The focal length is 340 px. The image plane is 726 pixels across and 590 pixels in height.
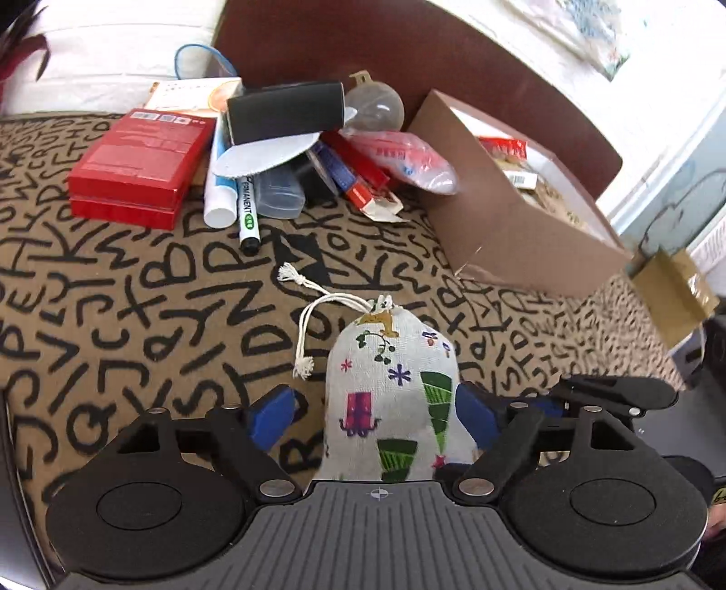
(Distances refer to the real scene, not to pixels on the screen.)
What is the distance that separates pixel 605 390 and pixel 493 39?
1.677 ft

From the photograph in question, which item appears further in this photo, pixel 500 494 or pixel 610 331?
pixel 610 331

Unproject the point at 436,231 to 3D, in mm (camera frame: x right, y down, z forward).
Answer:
(72, -91, 394)

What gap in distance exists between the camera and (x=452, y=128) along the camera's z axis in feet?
1.217

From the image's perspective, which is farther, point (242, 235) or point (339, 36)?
point (339, 36)

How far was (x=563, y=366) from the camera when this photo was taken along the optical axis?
35.4cm

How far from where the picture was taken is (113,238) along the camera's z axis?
0.650 feet

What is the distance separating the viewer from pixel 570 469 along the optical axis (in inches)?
2.31

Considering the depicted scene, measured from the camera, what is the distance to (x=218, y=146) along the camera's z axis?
257mm

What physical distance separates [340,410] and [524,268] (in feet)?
0.984

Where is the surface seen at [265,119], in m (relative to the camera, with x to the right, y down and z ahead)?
(-0.095, -0.162, 0.249)

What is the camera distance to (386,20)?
1.055 ft

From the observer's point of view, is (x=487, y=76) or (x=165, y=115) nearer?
(x=165, y=115)

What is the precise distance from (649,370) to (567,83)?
1.890 ft

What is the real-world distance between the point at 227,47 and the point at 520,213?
397 mm

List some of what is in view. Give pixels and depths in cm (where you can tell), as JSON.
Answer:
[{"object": "clear funnel", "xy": [376, 107]}, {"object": "brown cardboard box", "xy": [507, 213], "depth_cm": 29.5}, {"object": "red-white packet", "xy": [408, 159], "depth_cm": 31.2}, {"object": "marker", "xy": [249, 218], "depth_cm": 25.5}, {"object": "white tube", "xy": [218, 191], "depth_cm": 24.4}, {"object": "black box", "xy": [286, 111], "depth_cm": 24.9}]

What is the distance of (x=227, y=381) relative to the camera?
18.7 cm

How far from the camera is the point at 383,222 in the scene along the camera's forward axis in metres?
0.357
